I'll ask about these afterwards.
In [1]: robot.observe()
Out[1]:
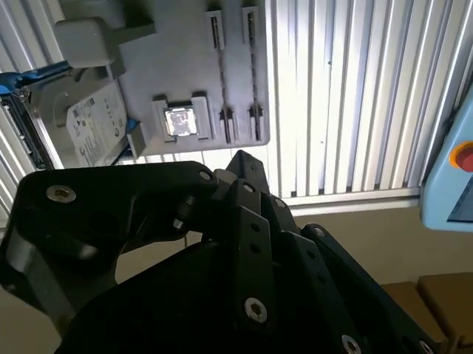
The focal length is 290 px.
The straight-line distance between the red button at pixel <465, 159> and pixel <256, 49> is 27cm.
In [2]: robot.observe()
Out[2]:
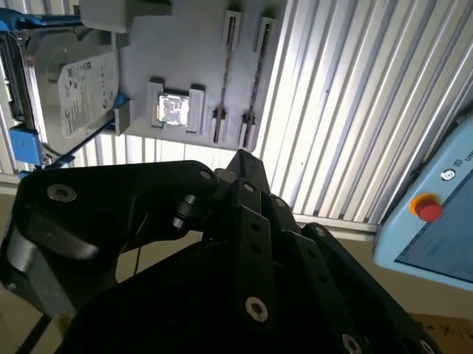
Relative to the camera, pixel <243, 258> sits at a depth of 8cm.
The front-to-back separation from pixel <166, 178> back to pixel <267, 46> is 20cm.
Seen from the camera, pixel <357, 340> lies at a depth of 7cm.
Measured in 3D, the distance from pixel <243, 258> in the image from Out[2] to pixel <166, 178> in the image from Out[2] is 4cm.
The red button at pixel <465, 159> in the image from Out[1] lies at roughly 34cm from the camera.
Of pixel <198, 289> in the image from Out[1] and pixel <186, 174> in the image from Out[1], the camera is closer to pixel <198, 289> in the image from Out[1].
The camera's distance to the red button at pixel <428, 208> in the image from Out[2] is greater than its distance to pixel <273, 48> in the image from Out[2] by 5cm.
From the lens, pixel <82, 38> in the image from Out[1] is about 19cm away.
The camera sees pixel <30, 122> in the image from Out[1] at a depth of 21cm.
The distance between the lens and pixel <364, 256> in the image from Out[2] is 48cm.
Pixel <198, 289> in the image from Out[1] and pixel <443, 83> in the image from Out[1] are 39cm apart.
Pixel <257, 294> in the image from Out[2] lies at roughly 7cm from the camera.
